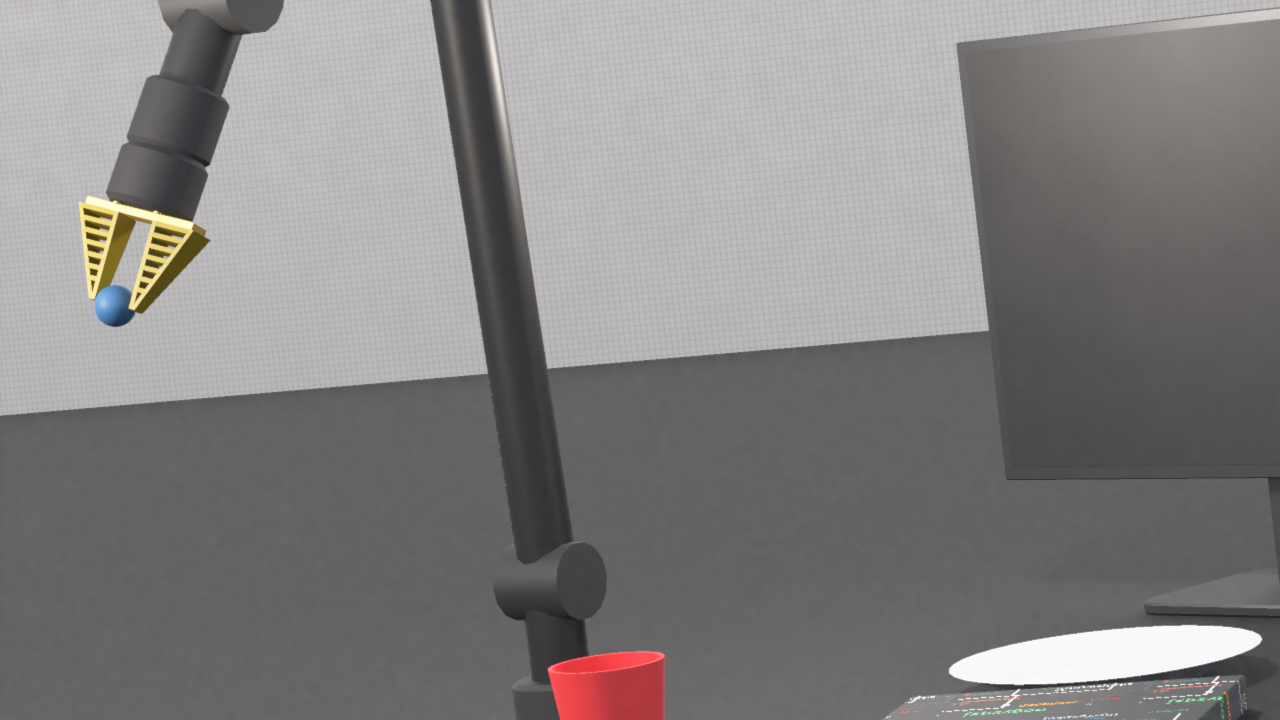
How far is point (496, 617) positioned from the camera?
394.3 centimetres

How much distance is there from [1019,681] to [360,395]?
12.058 ft

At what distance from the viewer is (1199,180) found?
11.404 feet

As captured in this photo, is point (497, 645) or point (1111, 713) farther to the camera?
point (497, 645)

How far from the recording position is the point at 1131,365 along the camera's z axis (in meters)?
3.556

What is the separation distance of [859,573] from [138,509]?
165.4cm

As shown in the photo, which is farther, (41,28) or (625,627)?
(41,28)

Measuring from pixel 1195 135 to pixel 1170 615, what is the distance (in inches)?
15.35

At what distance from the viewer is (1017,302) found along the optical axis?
3.638 meters

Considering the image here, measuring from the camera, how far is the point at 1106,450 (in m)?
3.589

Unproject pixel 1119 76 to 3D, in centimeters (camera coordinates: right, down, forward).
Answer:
(39.5, -23.4, 352.2)

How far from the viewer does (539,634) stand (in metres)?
3.268

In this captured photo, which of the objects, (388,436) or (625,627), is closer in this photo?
(625,627)

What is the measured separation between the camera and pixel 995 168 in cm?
363.5

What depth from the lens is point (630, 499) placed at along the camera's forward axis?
4804 millimetres

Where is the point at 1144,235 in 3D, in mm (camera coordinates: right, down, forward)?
(416, -103, 3526)

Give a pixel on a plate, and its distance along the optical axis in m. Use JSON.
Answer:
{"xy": [1107, 657], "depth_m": 3.242}

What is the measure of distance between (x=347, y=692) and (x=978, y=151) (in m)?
0.705
